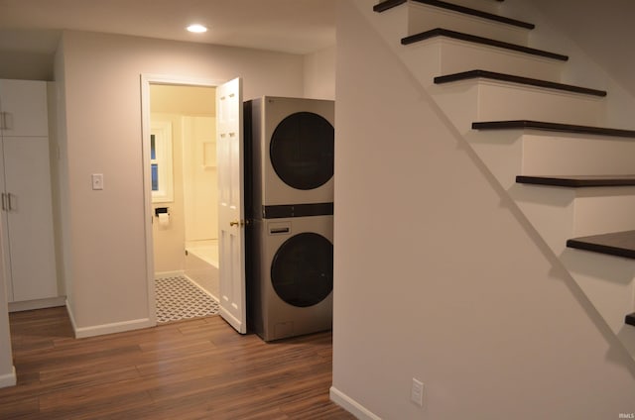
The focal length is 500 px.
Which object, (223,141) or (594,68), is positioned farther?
(223,141)

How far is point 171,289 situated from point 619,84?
446 centimetres

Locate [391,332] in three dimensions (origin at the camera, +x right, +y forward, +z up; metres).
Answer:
(0.35, 2.38, -0.58)

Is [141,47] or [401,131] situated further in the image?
[141,47]

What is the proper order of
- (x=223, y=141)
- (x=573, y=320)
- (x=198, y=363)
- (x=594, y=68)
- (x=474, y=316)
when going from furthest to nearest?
(x=223, y=141)
(x=198, y=363)
(x=594, y=68)
(x=474, y=316)
(x=573, y=320)

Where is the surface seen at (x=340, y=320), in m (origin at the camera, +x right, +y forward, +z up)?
(0.13, 2.74, -0.61)

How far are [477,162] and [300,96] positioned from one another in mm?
2902

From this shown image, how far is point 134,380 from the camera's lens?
123 inches

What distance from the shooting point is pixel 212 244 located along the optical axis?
611 centimetres

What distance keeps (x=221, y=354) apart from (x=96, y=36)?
8.24 ft

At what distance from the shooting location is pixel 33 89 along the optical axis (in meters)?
4.38

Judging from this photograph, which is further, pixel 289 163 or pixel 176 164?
pixel 176 164

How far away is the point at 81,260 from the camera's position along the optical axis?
12.5ft

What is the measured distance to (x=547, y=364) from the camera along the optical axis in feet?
5.58

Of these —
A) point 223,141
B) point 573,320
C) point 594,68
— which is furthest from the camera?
point 223,141

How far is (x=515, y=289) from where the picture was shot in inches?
70.1

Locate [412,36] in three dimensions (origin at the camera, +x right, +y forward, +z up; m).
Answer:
(0.39, 2.04, 0.71)

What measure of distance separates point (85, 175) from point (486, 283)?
308cm

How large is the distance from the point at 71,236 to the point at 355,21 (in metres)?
2.68

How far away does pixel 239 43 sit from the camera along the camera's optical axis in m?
4.06

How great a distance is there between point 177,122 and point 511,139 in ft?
15.7

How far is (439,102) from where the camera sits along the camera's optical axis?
1949mm

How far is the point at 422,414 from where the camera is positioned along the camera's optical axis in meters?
2.21
